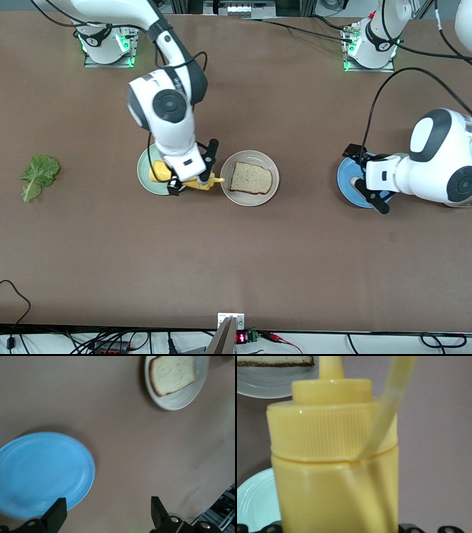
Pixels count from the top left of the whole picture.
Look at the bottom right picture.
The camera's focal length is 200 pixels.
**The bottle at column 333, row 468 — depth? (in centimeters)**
7.4 centimeters.

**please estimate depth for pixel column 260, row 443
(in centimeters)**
28.6 centimeters.

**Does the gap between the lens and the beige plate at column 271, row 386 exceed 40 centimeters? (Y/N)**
N.

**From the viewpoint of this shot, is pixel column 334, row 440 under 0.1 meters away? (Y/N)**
Y.

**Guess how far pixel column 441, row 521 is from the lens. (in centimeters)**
35.5 centimeters.

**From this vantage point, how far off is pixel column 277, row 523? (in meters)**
0.117 meters.

